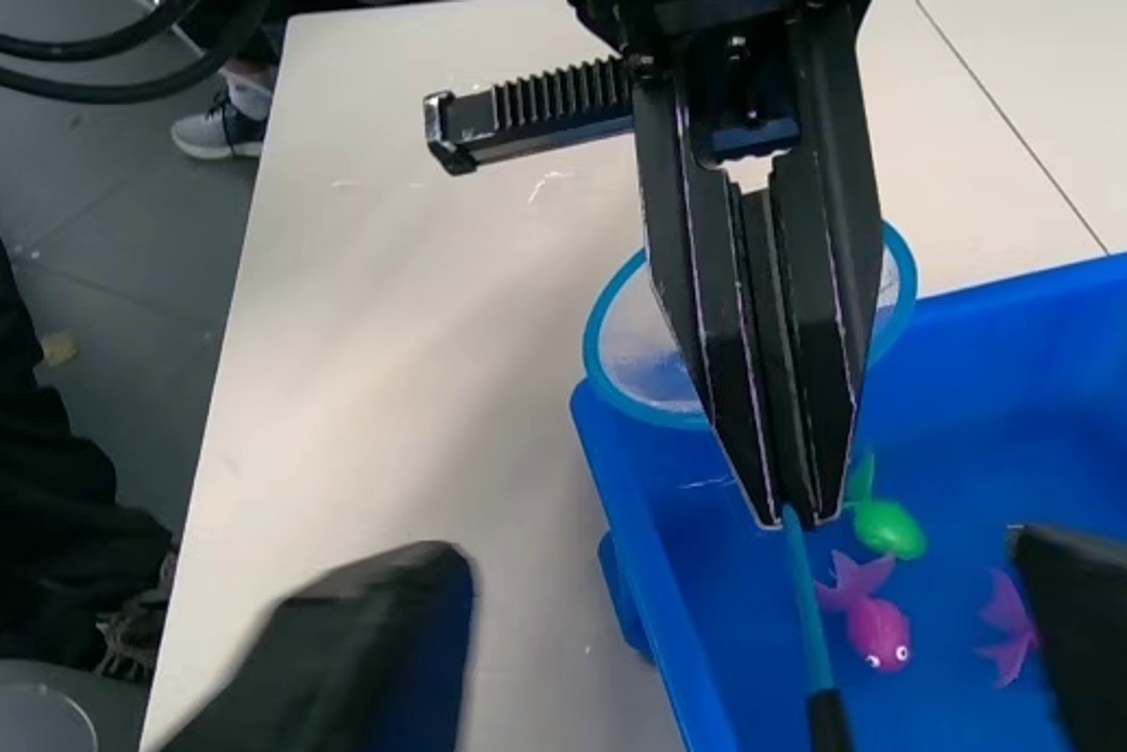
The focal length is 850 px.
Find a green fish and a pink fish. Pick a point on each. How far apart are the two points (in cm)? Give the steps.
Green fish: at (886, 526), depth ≈ 26.3 cm
Pink fish: at (879, 631), depth ≈ 24.6 cm
Offset in the image plane ≈ 3.0 cm
Depth offset = 26.3 − 24.6 = 1.7 cm
Total distance = √(offset in the image plane² + depth offset²) = √(3.0² + 1.7²) = 3.4 cm
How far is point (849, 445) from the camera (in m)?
0.12
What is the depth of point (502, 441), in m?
0.32
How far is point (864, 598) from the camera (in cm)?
25.5
